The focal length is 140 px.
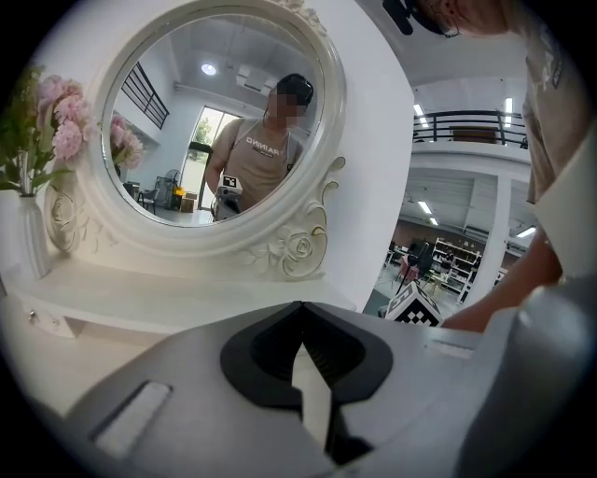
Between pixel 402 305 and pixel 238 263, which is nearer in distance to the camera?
pixel 402 305

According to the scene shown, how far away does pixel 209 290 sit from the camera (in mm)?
225

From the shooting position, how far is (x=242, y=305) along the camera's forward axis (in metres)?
0.219

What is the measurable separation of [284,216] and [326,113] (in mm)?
249

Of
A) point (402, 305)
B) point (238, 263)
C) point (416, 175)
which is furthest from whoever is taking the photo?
point (416, 175)

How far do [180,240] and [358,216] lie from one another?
1.603 ft

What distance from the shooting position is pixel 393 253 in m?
4.474

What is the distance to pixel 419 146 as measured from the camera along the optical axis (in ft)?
5.671

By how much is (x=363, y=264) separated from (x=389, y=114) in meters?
0.659

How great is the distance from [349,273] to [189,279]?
519 mm

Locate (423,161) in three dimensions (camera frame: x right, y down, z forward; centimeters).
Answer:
(204.4, -123.3, 175.2)

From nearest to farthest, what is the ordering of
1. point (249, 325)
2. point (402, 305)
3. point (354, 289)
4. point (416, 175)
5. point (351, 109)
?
point (249, 325) < point (402, 305) < point (351, 109) < point (354, 289) < point (416, 175)

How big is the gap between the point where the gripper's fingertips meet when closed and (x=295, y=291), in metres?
0.213

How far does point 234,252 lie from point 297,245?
125mm

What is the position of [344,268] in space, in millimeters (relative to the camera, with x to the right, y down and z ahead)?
(167, 124, 509)

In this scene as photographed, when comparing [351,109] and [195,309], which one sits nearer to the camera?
[195,309]

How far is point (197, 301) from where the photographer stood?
190 mm

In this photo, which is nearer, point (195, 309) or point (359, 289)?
point (195, 309)

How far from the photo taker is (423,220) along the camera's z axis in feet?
12.393

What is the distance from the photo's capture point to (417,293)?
158mm

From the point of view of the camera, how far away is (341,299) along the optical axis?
32.1 cm

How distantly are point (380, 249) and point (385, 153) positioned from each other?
1.422 ft

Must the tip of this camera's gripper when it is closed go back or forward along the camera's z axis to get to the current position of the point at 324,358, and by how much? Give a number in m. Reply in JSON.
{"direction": "back", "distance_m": 0.039}

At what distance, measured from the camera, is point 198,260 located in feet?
0.726

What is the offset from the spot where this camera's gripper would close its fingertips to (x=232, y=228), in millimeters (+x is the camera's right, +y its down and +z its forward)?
(-123, -65, 120)

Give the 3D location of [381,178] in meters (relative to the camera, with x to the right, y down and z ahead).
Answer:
(0.323, -0.222, 0.491)

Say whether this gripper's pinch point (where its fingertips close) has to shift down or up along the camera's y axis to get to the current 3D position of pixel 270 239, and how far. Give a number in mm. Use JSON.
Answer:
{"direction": "up", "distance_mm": 45}
